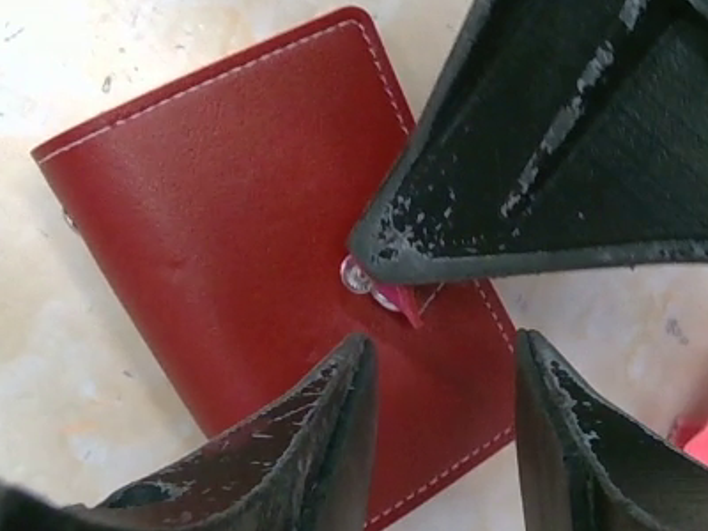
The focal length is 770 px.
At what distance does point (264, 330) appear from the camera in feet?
0.542

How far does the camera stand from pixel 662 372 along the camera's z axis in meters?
0.221

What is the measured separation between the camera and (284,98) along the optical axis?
0.525ft

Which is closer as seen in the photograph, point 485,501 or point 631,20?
point 631,20

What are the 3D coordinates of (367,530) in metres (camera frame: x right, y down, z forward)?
(0.003, 0.058, 0.169)

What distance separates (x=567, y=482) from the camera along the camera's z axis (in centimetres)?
8.1

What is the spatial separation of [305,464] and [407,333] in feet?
0.265

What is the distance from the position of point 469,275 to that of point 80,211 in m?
0.081

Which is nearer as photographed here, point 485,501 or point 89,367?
point 89,367

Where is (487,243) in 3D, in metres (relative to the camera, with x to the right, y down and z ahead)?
(0.023, -0.004, 0.128)

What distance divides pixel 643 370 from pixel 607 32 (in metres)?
0.139

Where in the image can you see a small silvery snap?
(358, 278)

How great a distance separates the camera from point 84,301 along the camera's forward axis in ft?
0.586

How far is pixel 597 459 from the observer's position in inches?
3.41

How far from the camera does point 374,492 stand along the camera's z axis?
168 mm

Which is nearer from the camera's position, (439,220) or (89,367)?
(439,220)

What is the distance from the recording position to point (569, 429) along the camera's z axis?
0.316 ft

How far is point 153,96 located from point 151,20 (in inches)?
1.26
